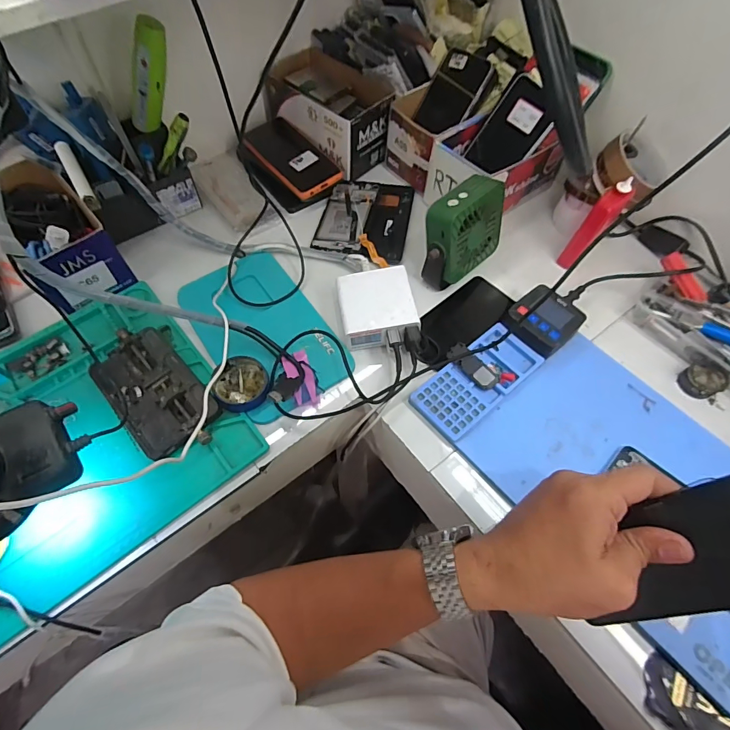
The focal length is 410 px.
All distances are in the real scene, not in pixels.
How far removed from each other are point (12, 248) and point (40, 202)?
274mm

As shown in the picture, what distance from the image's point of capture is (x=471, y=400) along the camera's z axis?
1.493ft

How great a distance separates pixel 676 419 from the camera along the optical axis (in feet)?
1.499

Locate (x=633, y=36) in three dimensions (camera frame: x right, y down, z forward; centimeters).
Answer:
(32.5, -39.8, 54.1)

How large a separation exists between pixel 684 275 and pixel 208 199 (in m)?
0.645

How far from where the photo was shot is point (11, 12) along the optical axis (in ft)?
0.963

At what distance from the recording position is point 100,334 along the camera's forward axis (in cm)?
48.2

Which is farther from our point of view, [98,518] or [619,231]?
[619,231]

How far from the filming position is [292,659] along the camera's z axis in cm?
28.3

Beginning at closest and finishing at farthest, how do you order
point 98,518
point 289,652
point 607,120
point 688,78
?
point 289,652, point 98,518, point 688,78, point 607,120

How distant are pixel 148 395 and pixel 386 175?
1.621 feet

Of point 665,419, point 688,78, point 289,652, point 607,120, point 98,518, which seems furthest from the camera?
point 607,120

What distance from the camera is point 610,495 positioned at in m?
0.256

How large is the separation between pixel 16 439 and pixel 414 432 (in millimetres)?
355

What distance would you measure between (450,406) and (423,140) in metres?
0.373

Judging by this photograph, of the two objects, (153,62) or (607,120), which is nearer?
(153,62)

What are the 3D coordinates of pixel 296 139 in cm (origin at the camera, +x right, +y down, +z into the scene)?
(-11.2, -35.6, 66.6)

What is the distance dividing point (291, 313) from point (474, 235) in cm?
23.9

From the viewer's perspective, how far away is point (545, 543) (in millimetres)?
252

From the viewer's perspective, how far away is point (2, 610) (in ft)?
1.080

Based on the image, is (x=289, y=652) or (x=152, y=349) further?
(x=152, y=349)

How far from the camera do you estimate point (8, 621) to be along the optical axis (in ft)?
1.073

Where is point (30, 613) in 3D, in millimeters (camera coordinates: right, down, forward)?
(-297, 220, 331)
